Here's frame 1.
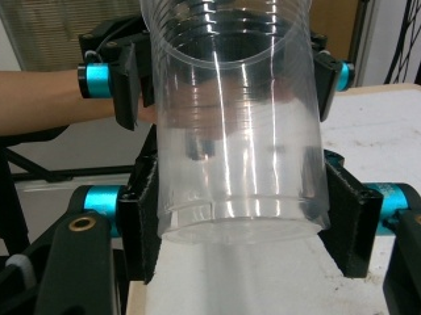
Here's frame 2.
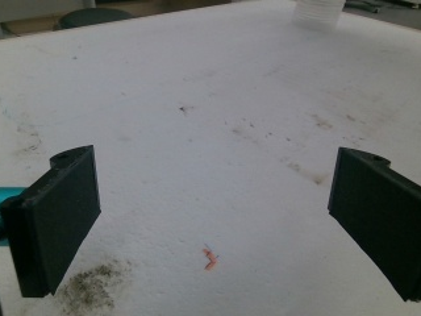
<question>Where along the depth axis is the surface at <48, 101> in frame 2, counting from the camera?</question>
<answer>around 22.6cm</answer>
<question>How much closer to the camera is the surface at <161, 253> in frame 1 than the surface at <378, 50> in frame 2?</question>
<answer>19.8cm</answer>
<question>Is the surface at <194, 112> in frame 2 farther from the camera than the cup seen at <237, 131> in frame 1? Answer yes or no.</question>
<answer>yes</answer>
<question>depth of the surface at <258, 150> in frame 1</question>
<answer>around 7.7cm</answer>
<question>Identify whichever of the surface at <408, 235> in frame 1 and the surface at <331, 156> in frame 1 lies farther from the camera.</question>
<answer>the surface at <331, 156> in frame 1</answer>
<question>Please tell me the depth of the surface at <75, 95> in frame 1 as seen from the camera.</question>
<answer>around 33.4cm</answer>
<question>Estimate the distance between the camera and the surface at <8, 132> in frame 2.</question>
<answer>around 18.8cm</answer>
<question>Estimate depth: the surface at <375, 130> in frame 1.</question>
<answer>around 42.2cm</answer>
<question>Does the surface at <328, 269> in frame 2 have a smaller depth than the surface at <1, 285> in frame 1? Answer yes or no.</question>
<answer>no</answer>
